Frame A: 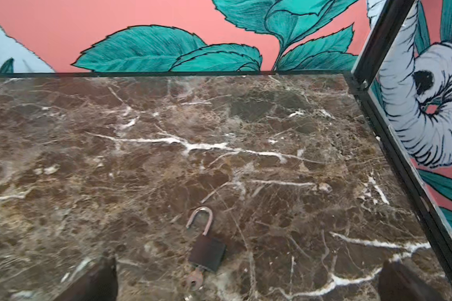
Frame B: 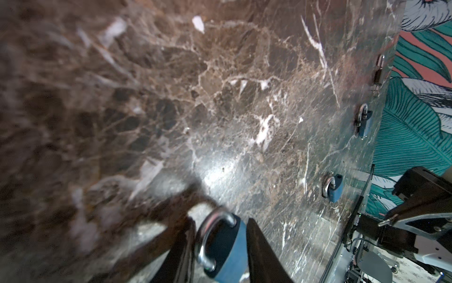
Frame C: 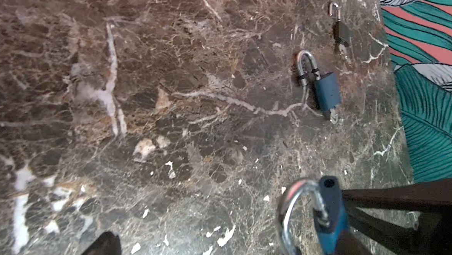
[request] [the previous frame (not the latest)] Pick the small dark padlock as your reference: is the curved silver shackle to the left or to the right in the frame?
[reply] left
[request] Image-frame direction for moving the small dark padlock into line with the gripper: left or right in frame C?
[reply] left
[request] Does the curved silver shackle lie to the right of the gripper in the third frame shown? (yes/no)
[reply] yes
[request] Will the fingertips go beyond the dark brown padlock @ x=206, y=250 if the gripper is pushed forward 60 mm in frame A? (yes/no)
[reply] no
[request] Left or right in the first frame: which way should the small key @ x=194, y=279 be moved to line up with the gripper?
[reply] right
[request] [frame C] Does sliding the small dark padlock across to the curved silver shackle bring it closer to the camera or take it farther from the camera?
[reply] closer
